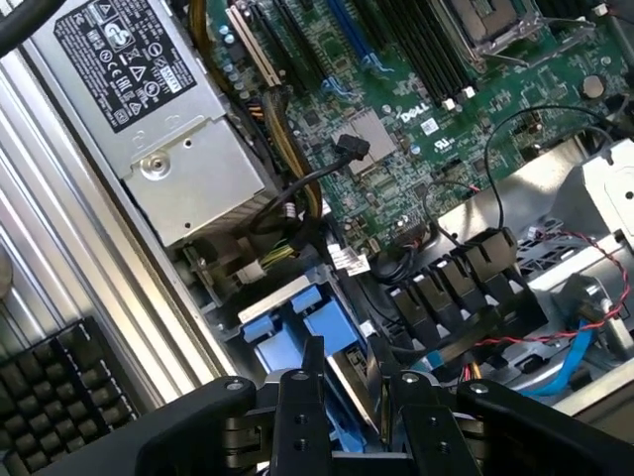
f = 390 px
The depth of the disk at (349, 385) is 230 millimeters.
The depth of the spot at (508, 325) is 279 millimeters.
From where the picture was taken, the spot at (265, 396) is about 108 millimeters away.
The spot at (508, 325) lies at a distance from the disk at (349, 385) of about 131 millimeters.
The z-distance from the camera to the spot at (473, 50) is 347 millimeters.
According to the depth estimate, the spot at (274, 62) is 344 millimeters from the camera.
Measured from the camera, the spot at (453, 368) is 199 millimeters away.
